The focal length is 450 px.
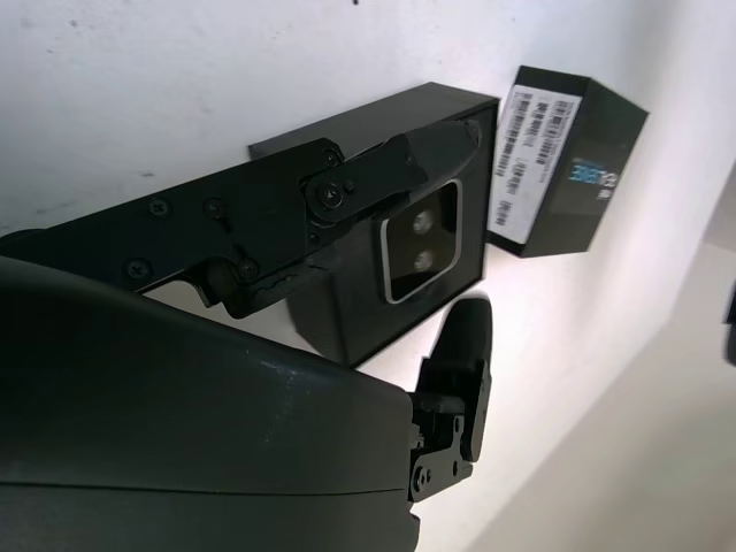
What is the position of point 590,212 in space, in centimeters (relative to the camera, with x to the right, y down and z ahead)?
(12.7, -3.9, 26.9)

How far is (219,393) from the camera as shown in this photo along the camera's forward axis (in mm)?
61

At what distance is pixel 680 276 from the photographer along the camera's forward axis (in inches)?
27.23

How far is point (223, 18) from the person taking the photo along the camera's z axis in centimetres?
12.2

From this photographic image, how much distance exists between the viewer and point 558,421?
1.898 feet

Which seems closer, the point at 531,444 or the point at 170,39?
the point at 170,39

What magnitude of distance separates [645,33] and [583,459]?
700 millimetres

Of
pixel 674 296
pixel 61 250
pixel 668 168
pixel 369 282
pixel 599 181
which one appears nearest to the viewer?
pixel 61 250

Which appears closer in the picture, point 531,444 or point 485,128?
point 485,128

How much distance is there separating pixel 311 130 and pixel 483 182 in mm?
69

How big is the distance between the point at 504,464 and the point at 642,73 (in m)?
0.401

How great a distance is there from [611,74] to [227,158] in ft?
0.851

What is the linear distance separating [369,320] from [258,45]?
97 millimetres

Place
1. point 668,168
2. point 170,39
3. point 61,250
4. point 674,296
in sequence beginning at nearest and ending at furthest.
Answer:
1. point 61,250
2. point 170,39
3. point 668,168
4. point 674,296

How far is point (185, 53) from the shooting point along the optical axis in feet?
0.393

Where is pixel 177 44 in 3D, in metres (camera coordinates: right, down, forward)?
(-0.053, -0.061, 0.118)

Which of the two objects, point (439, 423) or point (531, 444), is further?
point (531, 444)

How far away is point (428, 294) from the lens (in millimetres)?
187

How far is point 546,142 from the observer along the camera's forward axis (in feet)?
0.706

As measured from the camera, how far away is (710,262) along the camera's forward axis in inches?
40.36

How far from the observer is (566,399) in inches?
21.98

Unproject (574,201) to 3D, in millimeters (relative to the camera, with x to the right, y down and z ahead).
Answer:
(108, -41, 247)

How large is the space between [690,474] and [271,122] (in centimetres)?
90.8
